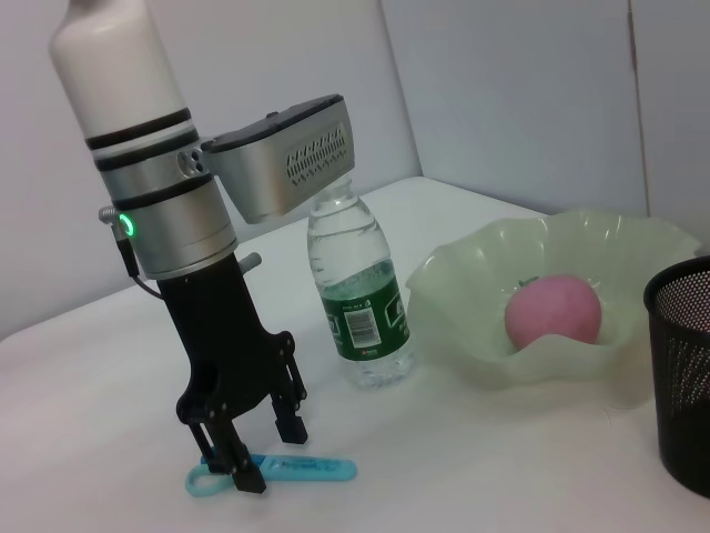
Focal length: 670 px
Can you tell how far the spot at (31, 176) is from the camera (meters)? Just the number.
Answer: 0.800
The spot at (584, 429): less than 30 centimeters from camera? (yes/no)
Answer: no
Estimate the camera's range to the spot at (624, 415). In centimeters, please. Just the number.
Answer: 42.6
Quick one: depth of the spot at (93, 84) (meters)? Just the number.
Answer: 0.327
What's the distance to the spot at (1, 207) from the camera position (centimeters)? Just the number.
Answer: 79.5
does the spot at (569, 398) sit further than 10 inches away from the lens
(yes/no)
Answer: yes
